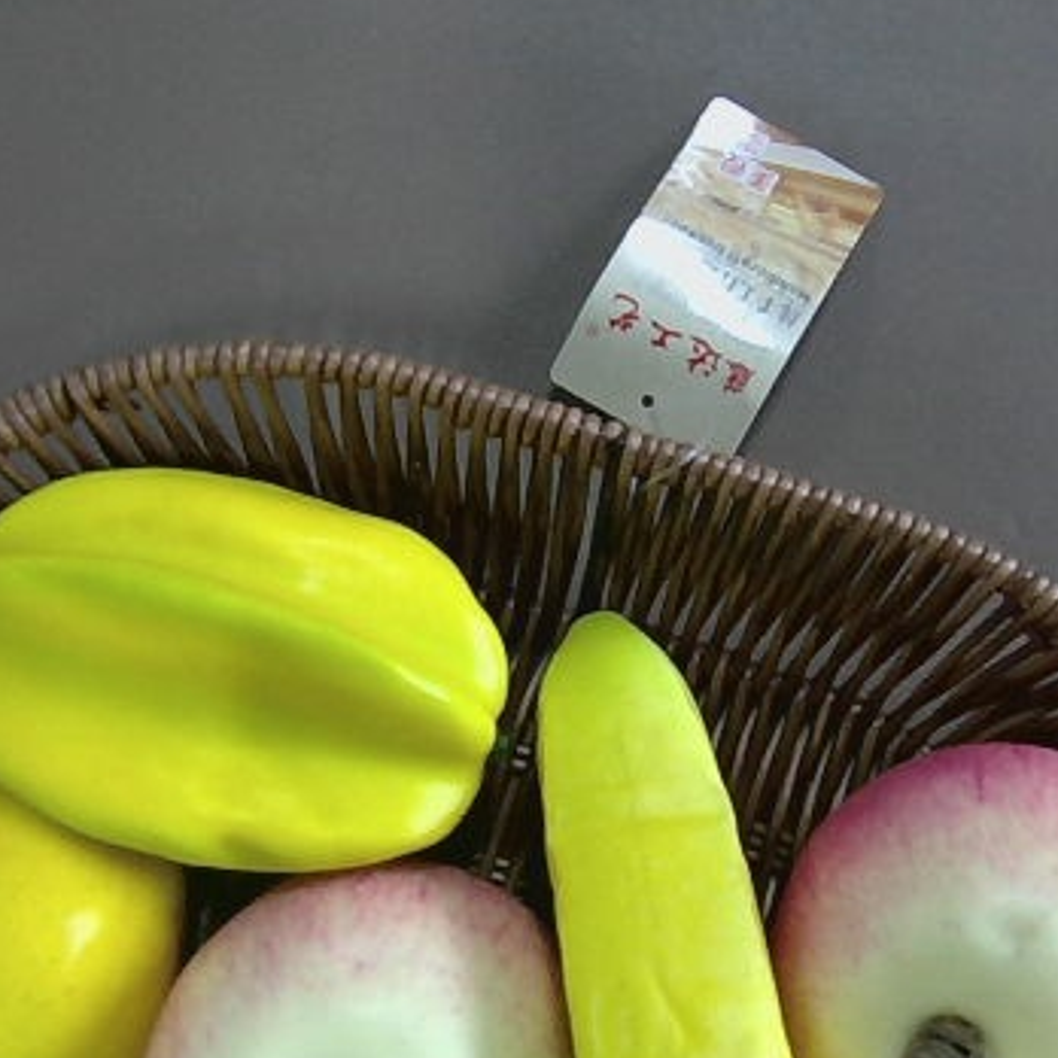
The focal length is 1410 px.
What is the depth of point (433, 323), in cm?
30.3
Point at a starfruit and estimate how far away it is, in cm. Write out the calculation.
Position in the image: (217, 670)
Opposite edges: (158, 853), (264, 481)
Size in the image = √((264 − 158)² + (853 − 481)²) = 387 px
Actual size ≈ 7.0 cm
Distance from the camera = focal length × actual size / size in the image = 1410 × 7.0 / 387 = 25.5 cm
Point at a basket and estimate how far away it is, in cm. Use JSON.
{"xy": [846, 639], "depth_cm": 27.8}
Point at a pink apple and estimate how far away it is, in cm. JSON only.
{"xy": [1016, 959], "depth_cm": 21.4}
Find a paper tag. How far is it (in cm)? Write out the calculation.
Position in the image: (712, 290)
Opposite edges: (628, 233), (802, 334)
Size in the image = √((802 − 628)² + (334 − 233)²) = 201 px
Actual size ≈ 4.2 cm
Distance from the camera = focal length × actual size / size in the image = 1410 × 4.2 / 201 = 29.5 cm
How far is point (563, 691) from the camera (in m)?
0.258
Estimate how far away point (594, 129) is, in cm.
30.2
